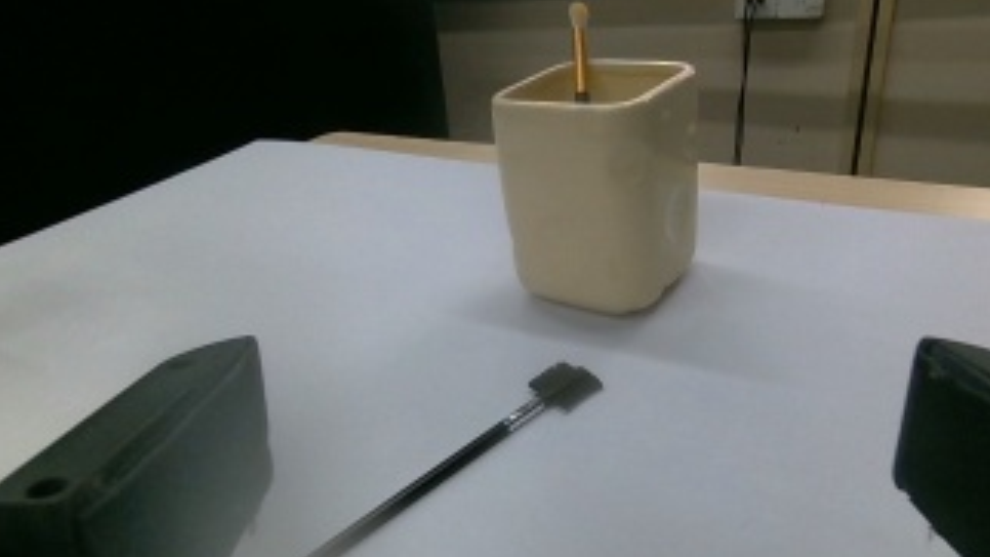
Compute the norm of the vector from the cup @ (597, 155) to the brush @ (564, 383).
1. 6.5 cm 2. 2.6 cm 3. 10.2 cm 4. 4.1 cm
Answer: 3
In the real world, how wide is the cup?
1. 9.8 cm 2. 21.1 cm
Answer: 1
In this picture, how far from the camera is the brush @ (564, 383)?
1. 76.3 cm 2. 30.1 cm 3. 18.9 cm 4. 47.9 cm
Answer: 2
